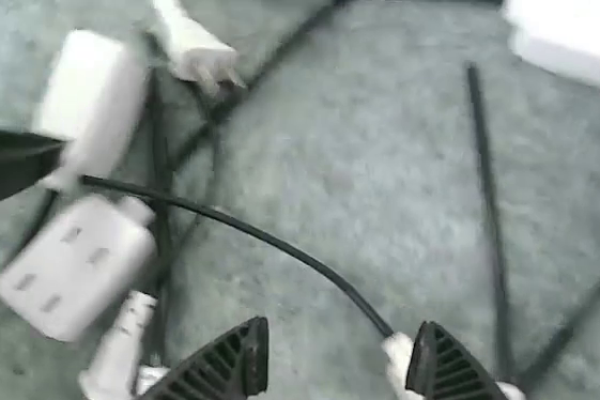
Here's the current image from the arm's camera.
From the camera's view, relative to the plug at pixel <83, 259>, the white connector at pixel <203, 59> is on the right.
For the white connector at pixel <203, 59> versus the plug at pixel <83, 259> in the camera frame, the vertical direction is up.
